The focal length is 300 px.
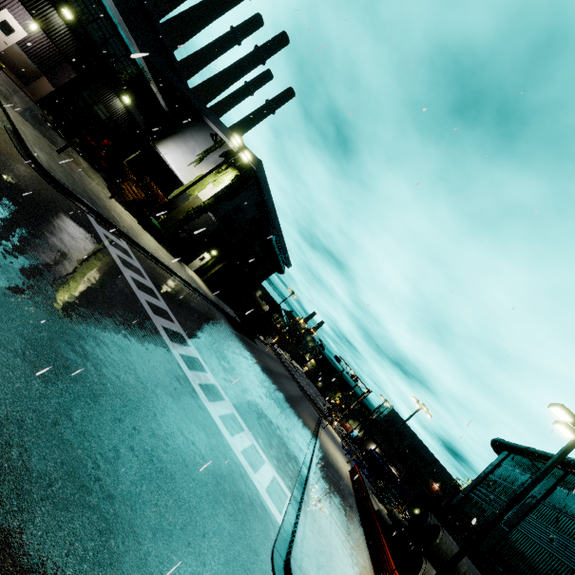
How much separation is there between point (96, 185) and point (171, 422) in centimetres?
1718

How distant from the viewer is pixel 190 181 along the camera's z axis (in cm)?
2608

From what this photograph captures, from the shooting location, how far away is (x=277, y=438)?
1587cm

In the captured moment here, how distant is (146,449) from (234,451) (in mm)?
4350

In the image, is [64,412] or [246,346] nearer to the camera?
[64,412]

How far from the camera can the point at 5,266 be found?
20.2ft

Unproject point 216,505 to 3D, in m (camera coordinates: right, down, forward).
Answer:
(-1.62, 4.90, 6.86)

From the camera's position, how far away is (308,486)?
13.5 meters

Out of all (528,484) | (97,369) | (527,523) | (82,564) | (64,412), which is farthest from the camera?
(527,523)

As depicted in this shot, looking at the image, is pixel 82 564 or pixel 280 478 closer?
pixel 82 564

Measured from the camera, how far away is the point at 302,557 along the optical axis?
818cm

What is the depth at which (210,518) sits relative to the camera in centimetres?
635

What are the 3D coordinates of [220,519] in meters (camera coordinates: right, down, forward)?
(-1.48, 5.03, 6.62)

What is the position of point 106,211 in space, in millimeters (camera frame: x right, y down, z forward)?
(-9763, -4127, 16335)

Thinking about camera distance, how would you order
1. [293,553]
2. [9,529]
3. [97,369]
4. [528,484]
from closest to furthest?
[9,529], [97,369], [293,553], [528,484]

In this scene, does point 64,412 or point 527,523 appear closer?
point 64,412

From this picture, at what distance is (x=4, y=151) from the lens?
1033 centimetres

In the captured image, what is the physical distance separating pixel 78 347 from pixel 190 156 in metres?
24.7

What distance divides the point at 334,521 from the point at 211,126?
3010 centimetres

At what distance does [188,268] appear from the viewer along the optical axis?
30.7 m

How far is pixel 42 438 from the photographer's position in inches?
168

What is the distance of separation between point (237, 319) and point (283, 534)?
29.6 metres

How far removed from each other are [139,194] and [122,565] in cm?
2327
